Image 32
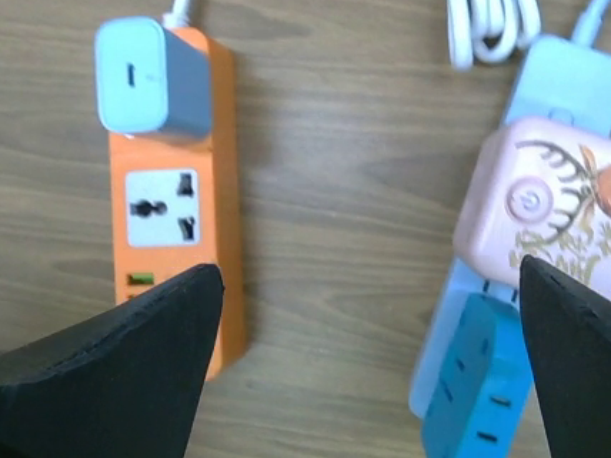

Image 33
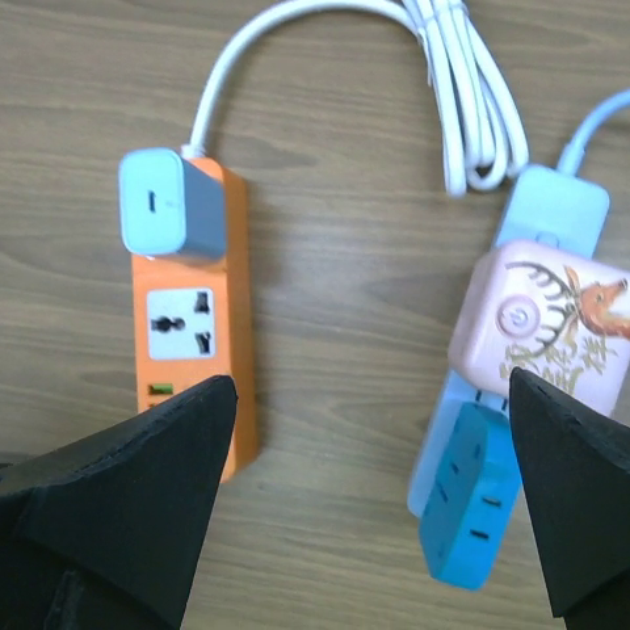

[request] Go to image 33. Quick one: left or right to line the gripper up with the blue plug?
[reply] right
